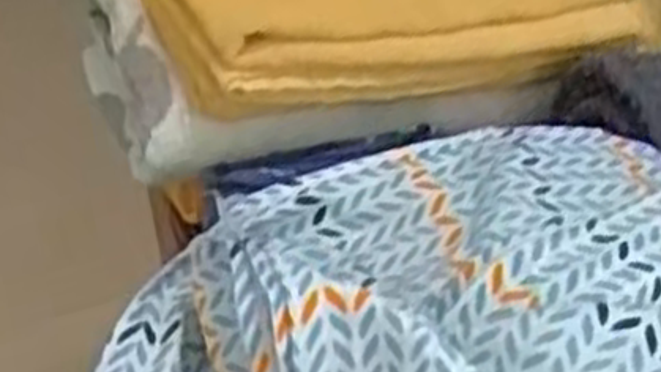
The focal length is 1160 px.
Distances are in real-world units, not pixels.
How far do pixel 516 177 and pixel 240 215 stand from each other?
0.14m

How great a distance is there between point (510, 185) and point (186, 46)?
191mm

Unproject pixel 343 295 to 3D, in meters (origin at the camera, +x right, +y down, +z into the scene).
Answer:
(0.005, 0.042, 0.450)

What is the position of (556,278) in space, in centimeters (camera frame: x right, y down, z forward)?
(9.4, 3.8, 48.1)

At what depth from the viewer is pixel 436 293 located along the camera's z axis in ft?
1.64

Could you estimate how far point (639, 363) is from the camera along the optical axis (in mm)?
446

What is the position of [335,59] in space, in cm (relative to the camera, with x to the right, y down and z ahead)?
(0.3, -6.9, 62.5)

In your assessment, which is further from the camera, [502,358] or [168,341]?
[168,341]

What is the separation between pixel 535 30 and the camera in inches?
27.36

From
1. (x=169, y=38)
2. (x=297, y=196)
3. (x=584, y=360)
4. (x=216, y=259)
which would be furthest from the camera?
(x=169, y=38)

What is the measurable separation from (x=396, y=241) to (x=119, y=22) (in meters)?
0.24

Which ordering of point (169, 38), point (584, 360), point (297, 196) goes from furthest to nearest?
1. point (169, 38)
2. point (297, 196)
3. point (584, 360)

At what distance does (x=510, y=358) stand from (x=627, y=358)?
1.77 inches

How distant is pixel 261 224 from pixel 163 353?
80 millimetres

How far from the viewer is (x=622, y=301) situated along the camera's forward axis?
0.47 m

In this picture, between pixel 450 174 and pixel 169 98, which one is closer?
pixel 450 174

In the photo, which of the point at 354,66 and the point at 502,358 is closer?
the point at 502,358

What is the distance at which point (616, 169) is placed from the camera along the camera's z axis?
56.0 centimetres

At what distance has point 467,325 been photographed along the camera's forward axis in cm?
47.7

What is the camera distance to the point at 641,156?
576 millimetres

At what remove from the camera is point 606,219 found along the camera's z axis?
0.52m

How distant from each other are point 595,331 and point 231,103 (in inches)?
9.61

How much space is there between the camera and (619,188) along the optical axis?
0.55m
